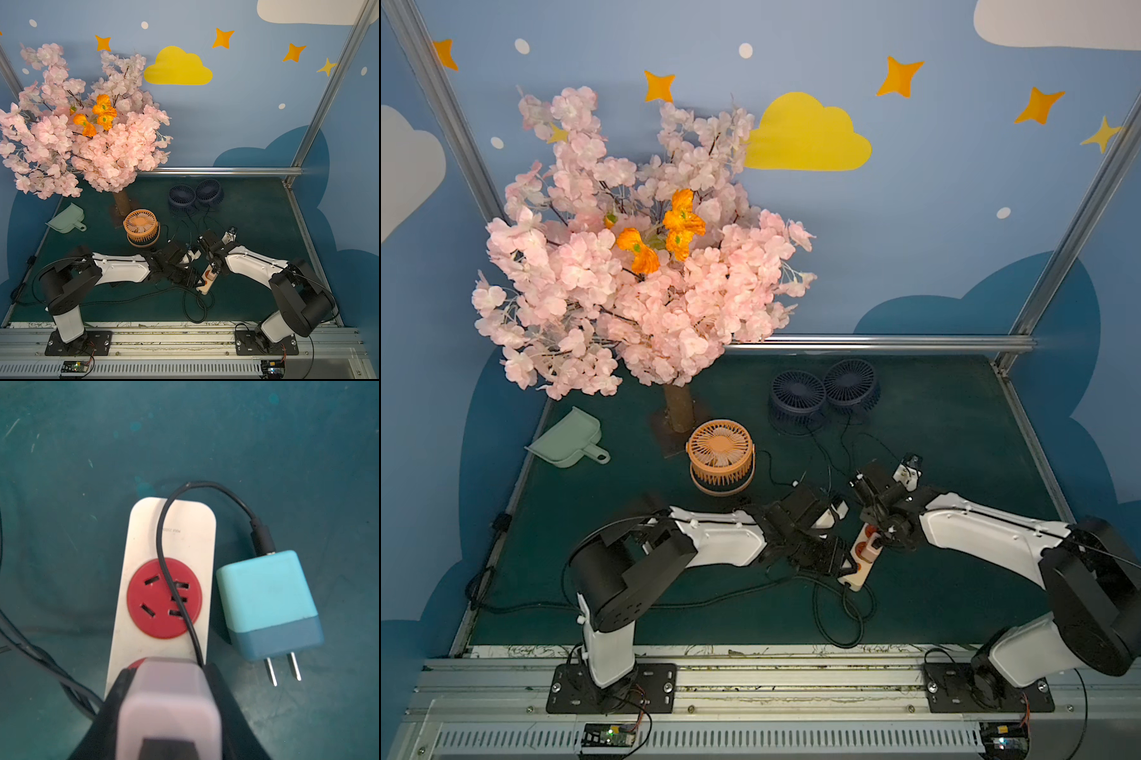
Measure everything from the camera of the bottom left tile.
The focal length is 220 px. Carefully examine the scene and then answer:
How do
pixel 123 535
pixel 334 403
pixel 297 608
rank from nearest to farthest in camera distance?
pixel 297 608 → pixel 123 535 → pixel 334 403

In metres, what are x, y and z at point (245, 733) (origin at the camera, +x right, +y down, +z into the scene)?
(0.015, 0.042, 0.065)

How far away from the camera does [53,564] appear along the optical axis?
13.2 centimetres

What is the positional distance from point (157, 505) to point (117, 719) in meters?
0.10

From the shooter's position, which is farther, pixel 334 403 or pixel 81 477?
pixel 334 403

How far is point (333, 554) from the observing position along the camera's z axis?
15.0cm

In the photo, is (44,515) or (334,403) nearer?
(44,515)

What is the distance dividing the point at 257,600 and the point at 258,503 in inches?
2.56

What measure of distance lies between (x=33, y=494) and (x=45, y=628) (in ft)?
0.28

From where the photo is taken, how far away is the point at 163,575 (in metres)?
0.11

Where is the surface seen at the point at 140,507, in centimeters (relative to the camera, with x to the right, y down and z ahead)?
(-2.9, -3.4, 12.1)

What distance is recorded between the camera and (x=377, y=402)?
0.539 feet

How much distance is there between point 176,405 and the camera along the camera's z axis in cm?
15.1

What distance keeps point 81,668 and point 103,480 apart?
0.12 meters

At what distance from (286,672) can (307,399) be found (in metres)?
0.17

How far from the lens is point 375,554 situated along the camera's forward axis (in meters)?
0.15

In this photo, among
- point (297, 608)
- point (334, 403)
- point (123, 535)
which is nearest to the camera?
point (297, 608)

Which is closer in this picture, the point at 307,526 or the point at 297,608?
the point at 297,608

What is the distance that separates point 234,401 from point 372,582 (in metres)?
0.14

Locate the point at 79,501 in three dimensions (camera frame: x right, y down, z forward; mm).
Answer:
(-76, -44, 138)

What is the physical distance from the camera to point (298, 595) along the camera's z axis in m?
0.12

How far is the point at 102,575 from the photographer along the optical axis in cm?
13.4

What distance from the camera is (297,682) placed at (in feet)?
0.46
